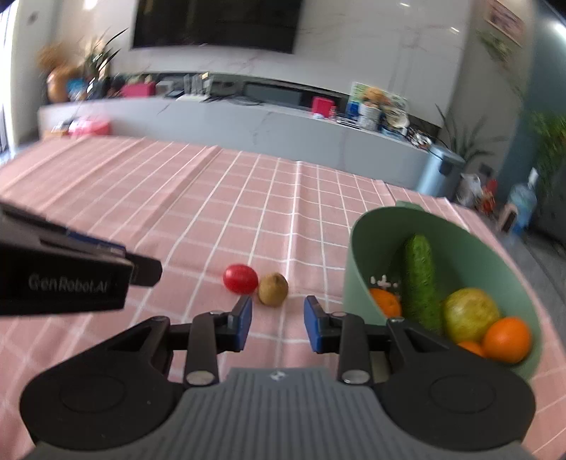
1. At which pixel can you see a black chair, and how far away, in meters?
Not in frame
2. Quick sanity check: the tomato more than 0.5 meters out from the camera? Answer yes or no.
No
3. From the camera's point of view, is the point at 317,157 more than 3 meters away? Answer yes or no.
No
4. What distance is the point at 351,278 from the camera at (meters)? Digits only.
0.16
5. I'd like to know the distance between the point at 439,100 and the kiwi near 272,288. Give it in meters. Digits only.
1.99
